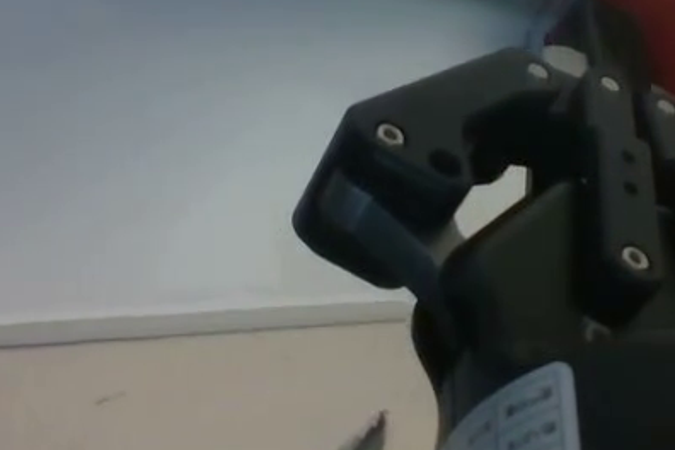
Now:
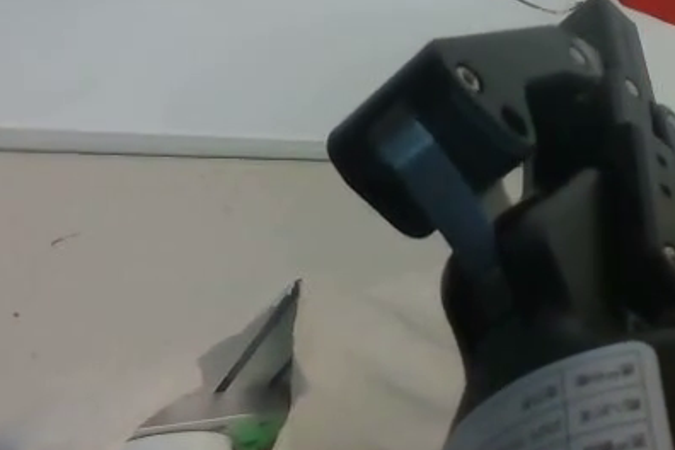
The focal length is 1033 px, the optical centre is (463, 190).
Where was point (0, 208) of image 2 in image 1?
[25, 386]
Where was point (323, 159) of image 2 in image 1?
[381, 319]
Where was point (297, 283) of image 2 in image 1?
[382, 415]
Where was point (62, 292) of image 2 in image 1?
[119, 442]
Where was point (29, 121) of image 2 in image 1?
[31, 314]
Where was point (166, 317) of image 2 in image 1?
out of view
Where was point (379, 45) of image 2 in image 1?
hidden
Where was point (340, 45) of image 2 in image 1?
hidden
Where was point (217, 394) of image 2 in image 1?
out of view
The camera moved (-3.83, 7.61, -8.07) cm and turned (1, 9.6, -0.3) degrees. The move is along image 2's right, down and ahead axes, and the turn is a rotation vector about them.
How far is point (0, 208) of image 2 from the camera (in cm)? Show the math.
In image 1: (25, 386)
Lens distortion: small
With the camera's turn undone = (25, 386) rotated by (-1, -9.6, 0.3) degrees = (-200, 421)
Shift in y = 421 - 208 = 213 px
Pixels from centre = 421 - 190 = 231 px
Depth = (focal length × move down - pixels from centre × move ahead) / shift = (1033 × 7.61 - 231 × (-8.07)) / 213 = (7861.13 - (-1864.17)) / 213 = 9725.3 / 213 = 45.7 cm
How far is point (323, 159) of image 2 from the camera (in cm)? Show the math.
In image 1: (381, 319)
Lens distortion: small
With the camera's turn undone = (381, 319) rotated by (-1, -9.6, 0.3) degrees = (202, 340)
Shift in y = 340 - 159 = 181 px
Pixels from centre = 340 - 190 = 150 px
Depth = (focal length × move down - pixels from centre × move ahead) / shift = (1033 × 7.61 - 150 × (-8.07)) / 181 = (7861.13 - (-1210.5)) / 181 = 9071.63 / 181 = 50.1 cm
